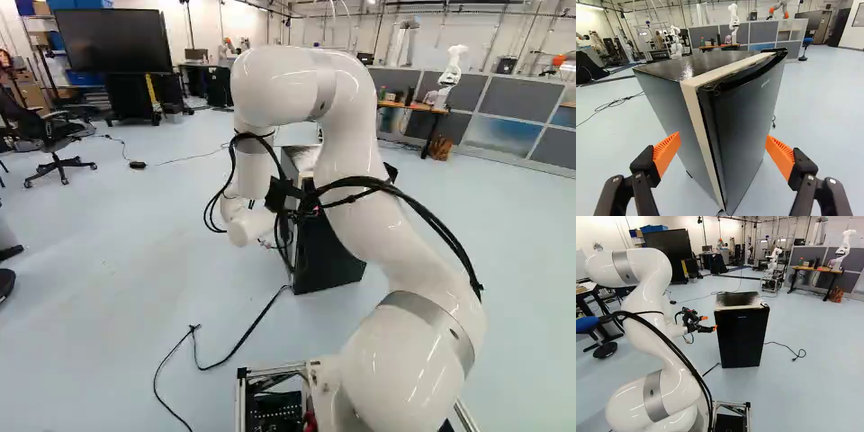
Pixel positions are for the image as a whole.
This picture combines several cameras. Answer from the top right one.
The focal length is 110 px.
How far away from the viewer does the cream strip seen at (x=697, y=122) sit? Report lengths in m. About 0.256 m
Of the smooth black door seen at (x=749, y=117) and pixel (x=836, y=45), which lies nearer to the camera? The smooth black door seen at (x=749, y=117)
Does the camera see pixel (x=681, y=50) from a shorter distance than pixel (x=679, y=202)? No
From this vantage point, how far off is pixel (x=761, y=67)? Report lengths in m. About 0.316 m
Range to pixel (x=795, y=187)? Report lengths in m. About 0.109 m
